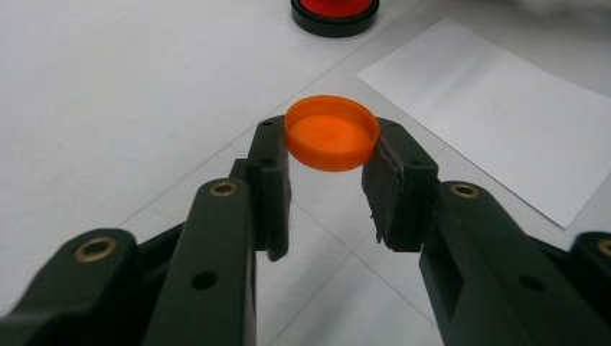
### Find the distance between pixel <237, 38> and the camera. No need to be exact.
23 centimetres

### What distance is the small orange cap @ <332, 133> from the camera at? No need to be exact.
10 centimetres

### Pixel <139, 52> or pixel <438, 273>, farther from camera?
pixel <139, 52>

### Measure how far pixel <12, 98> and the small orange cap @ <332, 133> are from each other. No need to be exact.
22 centimetres

